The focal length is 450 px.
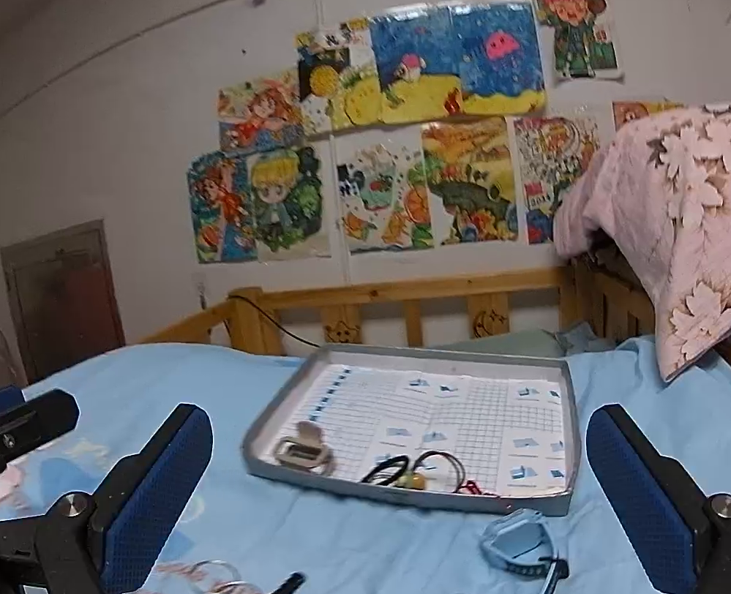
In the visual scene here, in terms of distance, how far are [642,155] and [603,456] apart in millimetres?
677

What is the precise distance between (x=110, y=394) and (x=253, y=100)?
3.643ft

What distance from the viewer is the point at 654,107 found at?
1070 mm

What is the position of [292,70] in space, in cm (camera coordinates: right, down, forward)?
(-24.3, -71.9, 130.4)

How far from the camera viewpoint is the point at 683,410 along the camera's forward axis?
38.6 cm

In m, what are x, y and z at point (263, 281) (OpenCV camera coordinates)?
(-0.339, -0.051, 1.482)

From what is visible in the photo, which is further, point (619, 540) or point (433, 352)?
point (433, 352)

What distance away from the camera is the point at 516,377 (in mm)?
580

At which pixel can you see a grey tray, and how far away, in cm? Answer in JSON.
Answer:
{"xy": [566, 429], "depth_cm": 46.3}

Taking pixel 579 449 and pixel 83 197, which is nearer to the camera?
pixel 579 449

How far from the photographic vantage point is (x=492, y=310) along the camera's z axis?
1278mm

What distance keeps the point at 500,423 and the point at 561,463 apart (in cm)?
9.5

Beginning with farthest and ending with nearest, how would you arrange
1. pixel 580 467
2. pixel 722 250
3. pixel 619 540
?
pixel 722 250 → pixel 580 467 → pixel 619 540

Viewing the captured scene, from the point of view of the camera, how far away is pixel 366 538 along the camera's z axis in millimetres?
369

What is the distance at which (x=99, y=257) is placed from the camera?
1651 mm

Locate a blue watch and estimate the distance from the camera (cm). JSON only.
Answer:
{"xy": [518, 544], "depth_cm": 31.1}

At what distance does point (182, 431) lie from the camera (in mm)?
96

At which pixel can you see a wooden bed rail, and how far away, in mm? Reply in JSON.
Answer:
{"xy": [415, 301], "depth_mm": 1332}

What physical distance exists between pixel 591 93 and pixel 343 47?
2.521 ft

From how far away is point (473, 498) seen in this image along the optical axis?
370 millimetres
